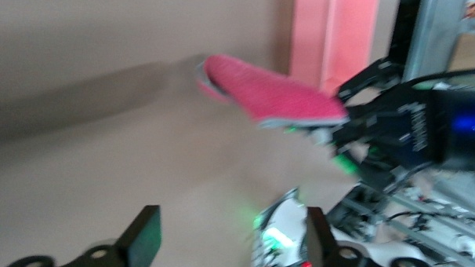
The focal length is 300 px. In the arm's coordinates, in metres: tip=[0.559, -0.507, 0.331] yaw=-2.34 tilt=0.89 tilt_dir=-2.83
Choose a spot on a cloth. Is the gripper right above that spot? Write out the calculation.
Cloth: pixel (270, 95)
Spot straight below the gripper: (41, 73)
Error right in the image ~ 0.152 m
Error up in the image ~ -0.012 m
Image right, in the arm's axes = (cos(yaw), sin(yaw)) = (cos(-2.34), sin(-2.34)) = (-0.696, -0.718)
Image up, in the arm's axes = (-sin(yaw), cos(yaw)) = (0.718, -0.696)
Move = error right * image right + error up * image up = 0.152 * (-0.696, -0.718) + (-0.012) * (0.718, -0.696) = (-0.114, -0.101) m
Target = tip + move = (0.559, -0.507) + (-0.114, -0.101) = (0.445, -0.608) m
Distance to move = sqrt((-0.114)**2 + (-0.101)**2) = 0.152 m
Lined up (within 0.02 m)? 0.152 >= 0.02, so no
